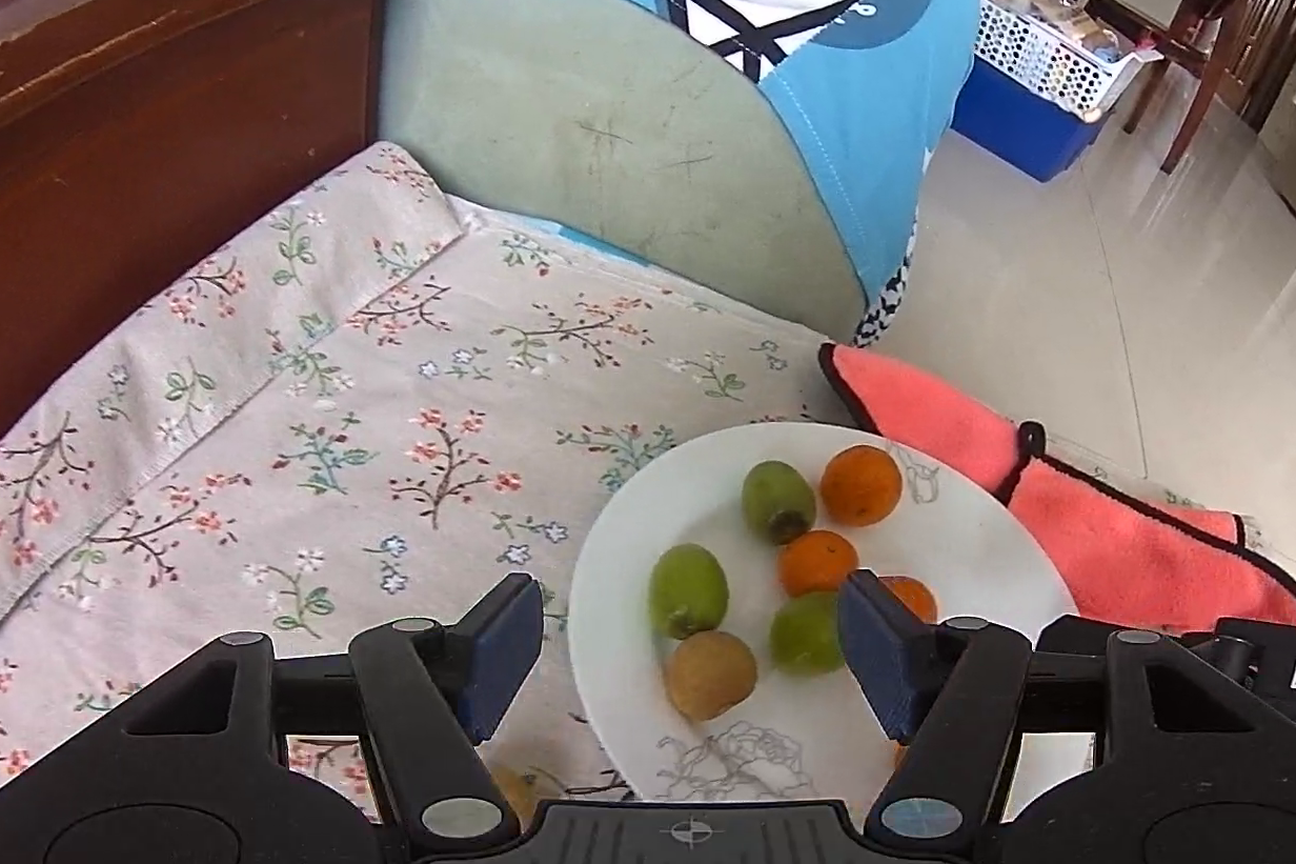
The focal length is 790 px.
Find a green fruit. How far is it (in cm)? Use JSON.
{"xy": [690, 586], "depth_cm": 25.8}
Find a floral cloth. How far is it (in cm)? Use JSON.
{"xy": [398, 397], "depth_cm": 32.3}
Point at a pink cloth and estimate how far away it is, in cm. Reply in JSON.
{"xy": [1134, 563], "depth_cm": 31.2}
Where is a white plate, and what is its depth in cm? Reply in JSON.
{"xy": [807, 739], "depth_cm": 24.8}
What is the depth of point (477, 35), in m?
0.389
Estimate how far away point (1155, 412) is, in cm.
107.6
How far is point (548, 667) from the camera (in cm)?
25.2
